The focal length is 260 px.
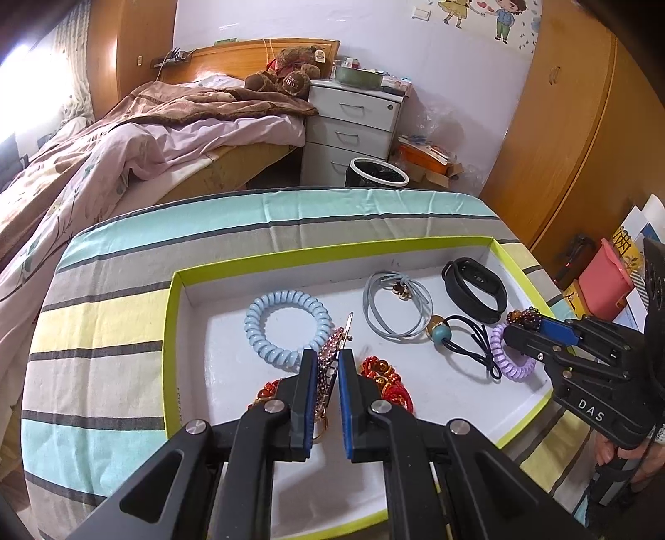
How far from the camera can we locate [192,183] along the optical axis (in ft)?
1.878

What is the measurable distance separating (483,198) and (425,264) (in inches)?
57.15

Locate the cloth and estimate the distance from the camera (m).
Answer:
[124, 299], 0.151 m

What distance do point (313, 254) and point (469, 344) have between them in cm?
13.3

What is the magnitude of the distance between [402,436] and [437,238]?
17.2 centimetres

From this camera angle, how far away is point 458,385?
14.8 centimetres

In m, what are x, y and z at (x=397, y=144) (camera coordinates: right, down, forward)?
(0.349, -0.756, 1.131)

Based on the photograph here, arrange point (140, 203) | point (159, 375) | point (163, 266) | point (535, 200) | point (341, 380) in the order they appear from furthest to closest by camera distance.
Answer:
1. point (535, 200)
2. point (140, 203)
3. point (163, 266)
4. point (159, 375)
5. point (341, 380)

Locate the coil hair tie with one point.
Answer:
(287, 327)

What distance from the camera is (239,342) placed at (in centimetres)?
14.8

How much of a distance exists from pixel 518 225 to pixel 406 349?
1007mm

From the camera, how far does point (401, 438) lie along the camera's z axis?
63mm

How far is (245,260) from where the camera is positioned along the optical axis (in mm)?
152

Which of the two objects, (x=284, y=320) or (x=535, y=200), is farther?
(x=535, y=200)

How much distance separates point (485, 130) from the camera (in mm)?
1049

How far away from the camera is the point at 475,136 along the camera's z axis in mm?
1098

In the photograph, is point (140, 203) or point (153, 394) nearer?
point (153, 394)

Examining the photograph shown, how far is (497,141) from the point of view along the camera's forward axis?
1063 mm

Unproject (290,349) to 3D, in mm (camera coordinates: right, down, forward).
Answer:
(-23, 35, 149)
